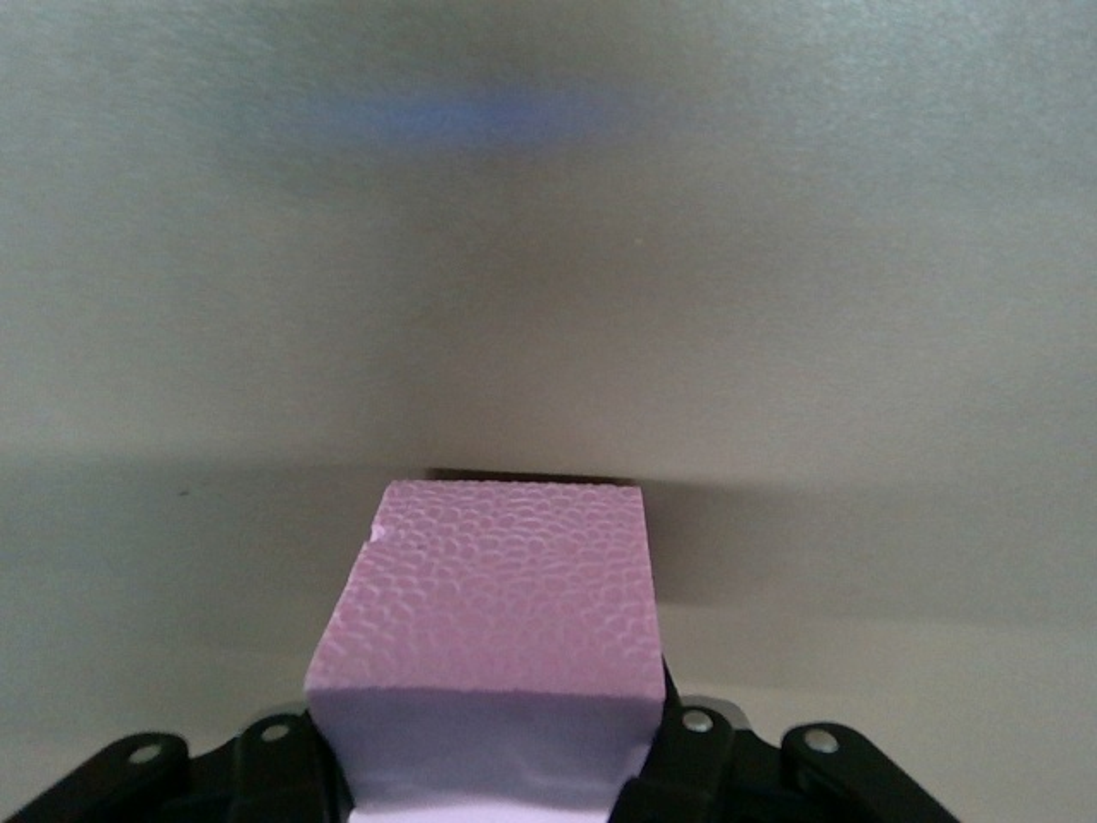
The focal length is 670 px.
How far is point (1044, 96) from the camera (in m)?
0.11
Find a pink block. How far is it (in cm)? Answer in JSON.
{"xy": [489, 659], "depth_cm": 11.4}
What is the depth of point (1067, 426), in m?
0.14
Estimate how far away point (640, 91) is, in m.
0.12
